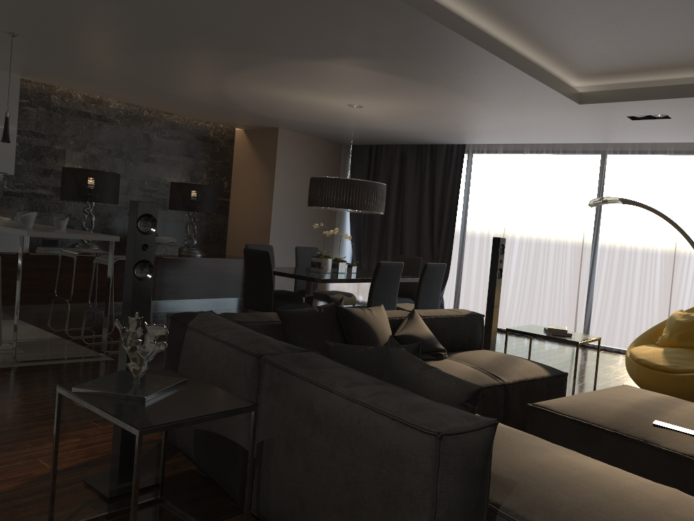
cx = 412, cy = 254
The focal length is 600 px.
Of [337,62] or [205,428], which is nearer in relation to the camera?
[205,428]

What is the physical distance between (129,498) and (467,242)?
21.0 feet

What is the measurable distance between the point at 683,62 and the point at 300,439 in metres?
3.94

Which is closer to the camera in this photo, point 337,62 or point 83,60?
point 337,62

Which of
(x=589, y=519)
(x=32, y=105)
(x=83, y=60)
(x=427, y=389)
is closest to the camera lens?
(x=589, y=519)

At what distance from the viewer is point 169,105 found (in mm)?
7145

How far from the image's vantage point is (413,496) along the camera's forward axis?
1.74 m

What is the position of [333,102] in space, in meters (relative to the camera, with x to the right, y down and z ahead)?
(-0.81, -1.56, 6.10)

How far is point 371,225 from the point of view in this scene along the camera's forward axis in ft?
30.1

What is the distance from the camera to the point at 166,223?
313 inches

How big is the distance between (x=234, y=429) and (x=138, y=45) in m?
3.44

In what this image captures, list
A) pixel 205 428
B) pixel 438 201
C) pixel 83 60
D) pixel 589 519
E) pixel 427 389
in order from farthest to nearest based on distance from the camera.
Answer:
1. pixel 438 201
2. pixel 83 60
3. pixel 205 428
4. pixel 427 389
5. pixel 589 519

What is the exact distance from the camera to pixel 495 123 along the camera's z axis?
646 cm

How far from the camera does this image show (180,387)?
2.31 meters

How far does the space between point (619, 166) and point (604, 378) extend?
2.89m

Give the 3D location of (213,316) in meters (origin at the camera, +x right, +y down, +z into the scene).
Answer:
(-1.06, 0.33, 3.17)

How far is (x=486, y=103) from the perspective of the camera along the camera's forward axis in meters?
5.54

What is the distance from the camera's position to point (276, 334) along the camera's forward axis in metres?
3.43

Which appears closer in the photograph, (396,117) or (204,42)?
(204,42)

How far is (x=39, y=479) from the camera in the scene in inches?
104

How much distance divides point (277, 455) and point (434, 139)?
613 centimetres

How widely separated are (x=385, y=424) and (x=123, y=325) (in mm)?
1428

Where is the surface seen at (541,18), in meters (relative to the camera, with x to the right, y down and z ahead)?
(0.83, -1.52, 3.84)
